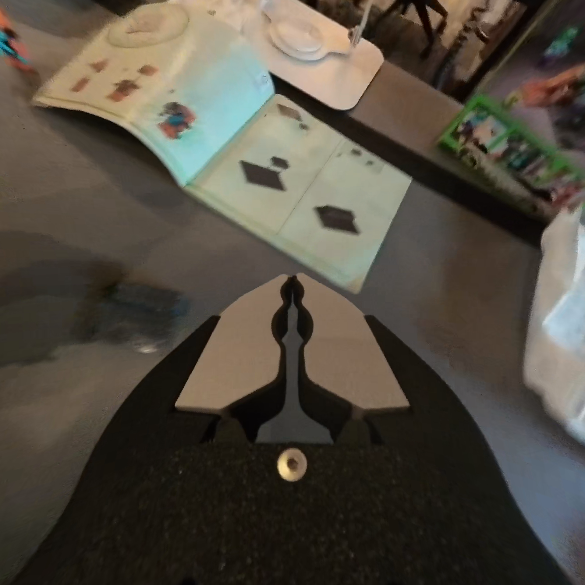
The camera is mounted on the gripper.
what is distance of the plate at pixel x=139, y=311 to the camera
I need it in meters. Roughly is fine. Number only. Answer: 0.20
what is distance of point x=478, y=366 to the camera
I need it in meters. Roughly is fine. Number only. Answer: 0.24
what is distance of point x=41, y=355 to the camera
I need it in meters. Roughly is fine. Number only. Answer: 0.18
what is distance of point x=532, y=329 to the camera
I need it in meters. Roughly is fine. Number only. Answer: 0.25
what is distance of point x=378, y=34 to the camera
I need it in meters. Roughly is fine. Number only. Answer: 1.63
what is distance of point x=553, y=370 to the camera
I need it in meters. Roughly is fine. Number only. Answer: 0.22
